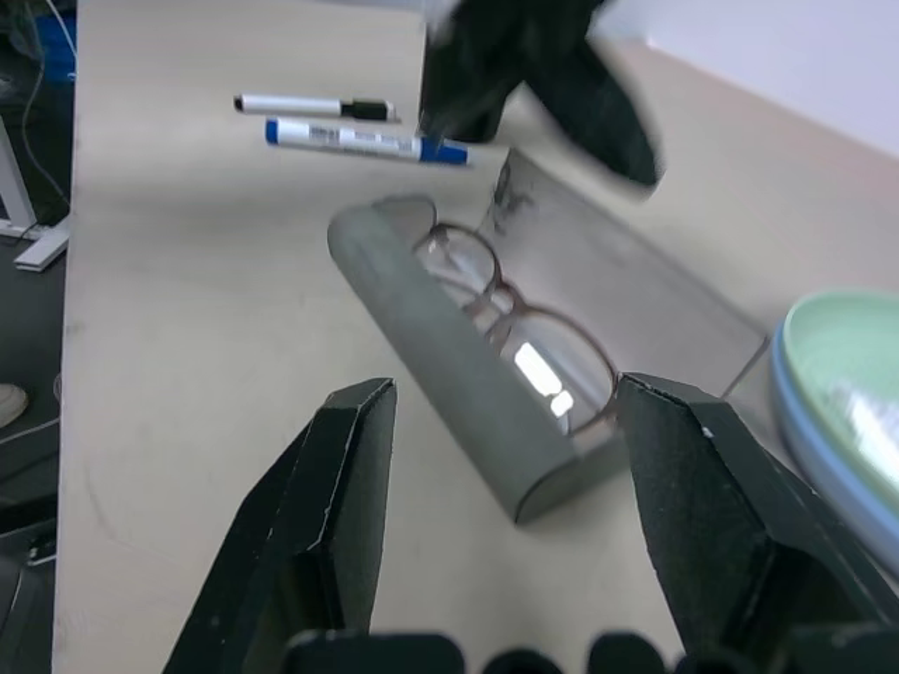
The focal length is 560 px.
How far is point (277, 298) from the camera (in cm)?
22.3
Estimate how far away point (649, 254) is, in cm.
22.0
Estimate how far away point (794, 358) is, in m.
0.196
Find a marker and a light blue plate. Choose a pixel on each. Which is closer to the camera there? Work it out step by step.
Marker: pixel (283, 132), depth ≈ 32.7 cm
Light blue plate: pixel (873, 520), depth ≈ 17.1 cm
Comparison: 17.1 < 32.7
Closer: light blue plate
